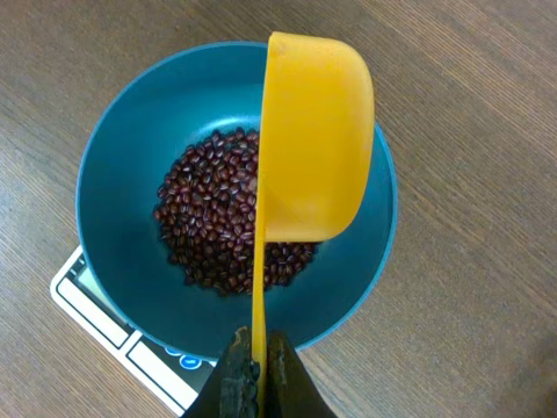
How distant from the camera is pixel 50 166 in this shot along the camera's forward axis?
29.9cm

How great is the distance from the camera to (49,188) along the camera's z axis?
297 mm

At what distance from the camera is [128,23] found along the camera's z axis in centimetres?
31.0

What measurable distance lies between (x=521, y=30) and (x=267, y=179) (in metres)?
0.33

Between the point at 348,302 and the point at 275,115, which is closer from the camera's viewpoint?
the point at 275,115

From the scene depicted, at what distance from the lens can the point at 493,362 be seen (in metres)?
0.29

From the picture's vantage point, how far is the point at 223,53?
203mm

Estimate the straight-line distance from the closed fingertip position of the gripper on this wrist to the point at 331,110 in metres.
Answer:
0.06

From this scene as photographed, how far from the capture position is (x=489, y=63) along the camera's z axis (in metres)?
0.31

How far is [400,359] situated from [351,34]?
0.857 ft

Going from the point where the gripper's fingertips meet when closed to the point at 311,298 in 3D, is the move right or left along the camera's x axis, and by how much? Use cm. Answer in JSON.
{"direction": "right", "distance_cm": 2.3}

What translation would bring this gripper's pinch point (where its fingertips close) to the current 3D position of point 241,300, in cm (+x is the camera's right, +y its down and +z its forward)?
(-2.1, 2.6, 15.5)

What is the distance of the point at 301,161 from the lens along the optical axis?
98mm

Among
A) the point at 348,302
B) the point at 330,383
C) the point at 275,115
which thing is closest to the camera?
the point at 275,115

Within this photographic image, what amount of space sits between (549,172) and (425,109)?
0.11 metres

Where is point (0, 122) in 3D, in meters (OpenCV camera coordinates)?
(-0.231, -0.072, 0.301)

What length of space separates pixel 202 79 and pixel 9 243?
0.702 feet

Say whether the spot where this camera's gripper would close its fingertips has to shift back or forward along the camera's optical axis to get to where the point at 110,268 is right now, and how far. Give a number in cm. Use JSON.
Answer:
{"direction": "forward", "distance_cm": 10.8}

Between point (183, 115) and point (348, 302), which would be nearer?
point (348, 302)

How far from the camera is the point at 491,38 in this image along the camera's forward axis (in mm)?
312

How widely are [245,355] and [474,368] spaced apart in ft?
0.92

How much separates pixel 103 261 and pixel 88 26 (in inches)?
8.76

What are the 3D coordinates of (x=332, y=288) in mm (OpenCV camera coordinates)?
(31, 46, 219)

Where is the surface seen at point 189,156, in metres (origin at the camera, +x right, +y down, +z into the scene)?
(-0.061, -0.036, 0.257)

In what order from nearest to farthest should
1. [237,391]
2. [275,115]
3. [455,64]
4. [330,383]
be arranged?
[237,391] < [275,115] < [330,383] < [455,64]

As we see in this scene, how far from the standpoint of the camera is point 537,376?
29.0 cm

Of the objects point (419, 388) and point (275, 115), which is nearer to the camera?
point (275, 115)
